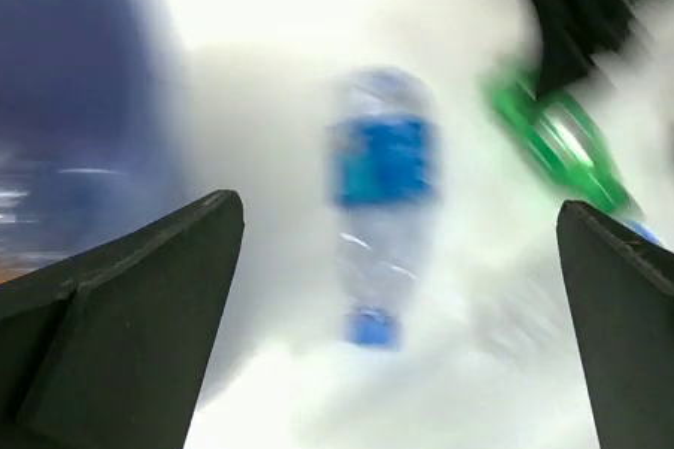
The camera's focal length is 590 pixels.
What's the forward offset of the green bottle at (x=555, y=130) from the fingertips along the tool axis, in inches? around 9.2 inches
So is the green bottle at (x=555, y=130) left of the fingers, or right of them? right
